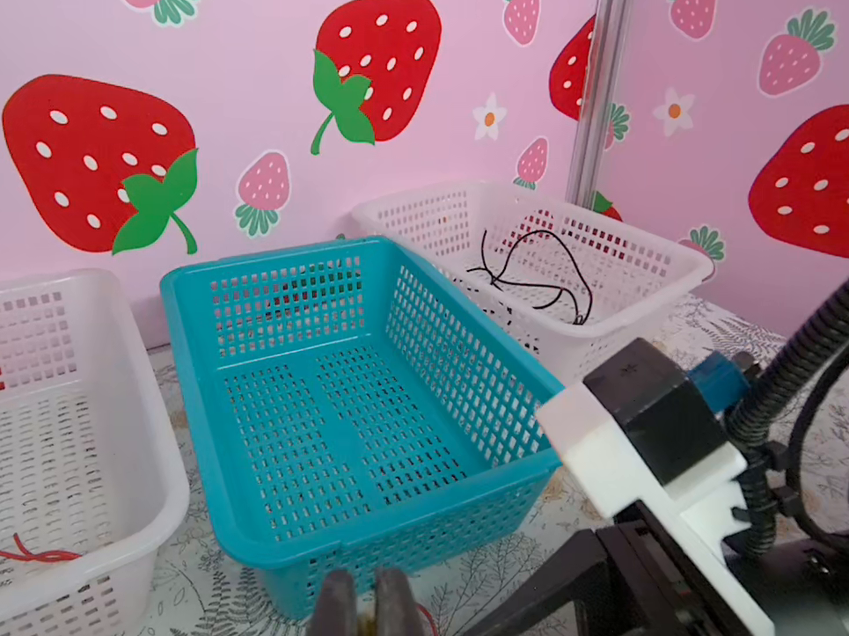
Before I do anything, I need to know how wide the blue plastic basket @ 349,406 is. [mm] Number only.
262
